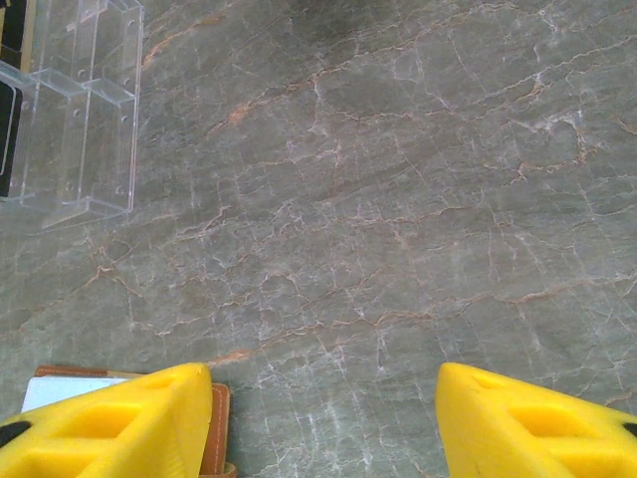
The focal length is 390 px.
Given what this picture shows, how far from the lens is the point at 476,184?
0.220 metres

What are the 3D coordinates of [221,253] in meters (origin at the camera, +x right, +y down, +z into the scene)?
(-0.067, 0.012, 0.258)

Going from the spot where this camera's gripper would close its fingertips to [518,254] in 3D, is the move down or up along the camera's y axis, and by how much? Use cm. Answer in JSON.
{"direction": "up", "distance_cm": 2.5}

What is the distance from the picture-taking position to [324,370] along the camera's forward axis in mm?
219

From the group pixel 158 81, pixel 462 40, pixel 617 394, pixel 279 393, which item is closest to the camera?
pixel 617 394

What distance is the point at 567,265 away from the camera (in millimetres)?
197

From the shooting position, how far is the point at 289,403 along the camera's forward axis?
0.722 feet

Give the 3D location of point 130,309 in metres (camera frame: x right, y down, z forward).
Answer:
(-0.133, 0.051, 0.268)

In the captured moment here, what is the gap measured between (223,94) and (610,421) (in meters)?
0.293

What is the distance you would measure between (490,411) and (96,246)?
0.301 meters

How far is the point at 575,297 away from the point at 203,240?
221mm

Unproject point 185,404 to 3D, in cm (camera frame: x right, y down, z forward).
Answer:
(-2.8, 3.4, 7.8)

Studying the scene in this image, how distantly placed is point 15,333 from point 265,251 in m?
0.212

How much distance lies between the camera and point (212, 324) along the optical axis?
0.809 feet

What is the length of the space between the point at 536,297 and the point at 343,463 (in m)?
0.133

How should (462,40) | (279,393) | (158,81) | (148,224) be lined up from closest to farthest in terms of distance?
(279,393) < (462,40) < (148,224) < (158,81)

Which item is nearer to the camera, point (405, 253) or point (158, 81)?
point (405, 253)

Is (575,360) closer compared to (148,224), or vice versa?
(575,360)

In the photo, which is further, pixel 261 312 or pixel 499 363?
pixel 261 312

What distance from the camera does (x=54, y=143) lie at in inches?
13.13

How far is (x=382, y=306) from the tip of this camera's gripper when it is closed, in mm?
130

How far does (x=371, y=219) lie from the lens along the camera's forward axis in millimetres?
233

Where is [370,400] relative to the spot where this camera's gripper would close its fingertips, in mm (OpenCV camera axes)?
(25, 53, 115)

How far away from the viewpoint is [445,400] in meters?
0.088

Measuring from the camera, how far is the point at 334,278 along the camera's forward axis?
0.231m

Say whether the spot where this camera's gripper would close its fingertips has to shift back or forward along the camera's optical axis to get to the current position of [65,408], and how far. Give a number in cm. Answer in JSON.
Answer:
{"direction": "back", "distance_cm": 2.5}

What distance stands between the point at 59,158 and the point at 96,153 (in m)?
0.040
